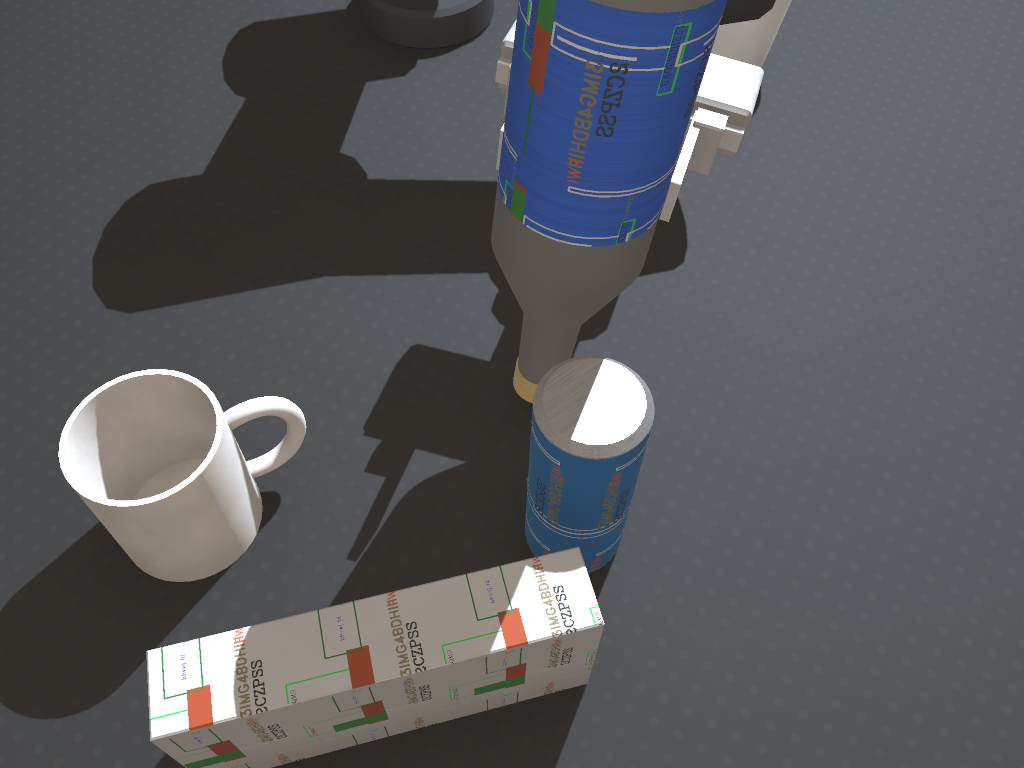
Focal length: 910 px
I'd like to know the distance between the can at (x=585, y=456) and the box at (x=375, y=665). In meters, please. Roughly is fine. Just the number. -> 0.12
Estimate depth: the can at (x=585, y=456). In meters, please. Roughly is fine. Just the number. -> 0.38
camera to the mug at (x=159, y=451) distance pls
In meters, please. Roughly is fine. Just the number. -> 0.51
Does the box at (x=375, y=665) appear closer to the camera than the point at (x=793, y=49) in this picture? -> Yep.
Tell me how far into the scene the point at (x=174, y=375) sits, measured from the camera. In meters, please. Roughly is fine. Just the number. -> 0.45
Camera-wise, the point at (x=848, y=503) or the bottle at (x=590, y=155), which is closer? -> bottle at (x=590, y=155)
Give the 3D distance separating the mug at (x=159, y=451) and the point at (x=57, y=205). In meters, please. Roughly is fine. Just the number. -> 0.24
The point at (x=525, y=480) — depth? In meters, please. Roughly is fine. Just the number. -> 0.52
